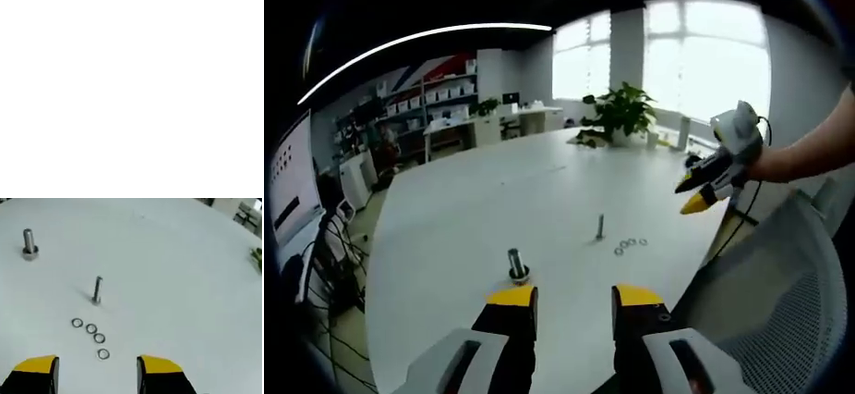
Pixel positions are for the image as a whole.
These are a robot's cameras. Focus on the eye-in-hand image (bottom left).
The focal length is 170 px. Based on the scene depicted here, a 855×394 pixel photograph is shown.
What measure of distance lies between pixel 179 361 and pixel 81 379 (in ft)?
0.513

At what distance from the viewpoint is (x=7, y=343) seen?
20.8cm

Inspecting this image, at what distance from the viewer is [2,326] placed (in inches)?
8.71

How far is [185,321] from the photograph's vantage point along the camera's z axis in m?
0.322

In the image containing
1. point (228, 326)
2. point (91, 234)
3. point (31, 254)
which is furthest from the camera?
point (91, 234)

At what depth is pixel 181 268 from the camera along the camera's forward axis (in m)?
0.418

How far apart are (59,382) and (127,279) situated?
9.05 inches

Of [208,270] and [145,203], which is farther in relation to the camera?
[145,203]

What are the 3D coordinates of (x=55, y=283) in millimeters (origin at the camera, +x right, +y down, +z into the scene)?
(-140, -24, 302)

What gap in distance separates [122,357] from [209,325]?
191mm

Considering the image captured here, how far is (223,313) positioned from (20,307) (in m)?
0.414

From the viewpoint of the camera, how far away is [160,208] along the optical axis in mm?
649

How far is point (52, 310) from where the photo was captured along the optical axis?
0.267 metres

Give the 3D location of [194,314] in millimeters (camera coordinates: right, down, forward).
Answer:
(130, 39, 337)

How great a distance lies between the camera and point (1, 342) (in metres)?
0.206

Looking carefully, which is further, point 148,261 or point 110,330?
point 148,261

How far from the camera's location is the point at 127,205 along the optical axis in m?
0.595
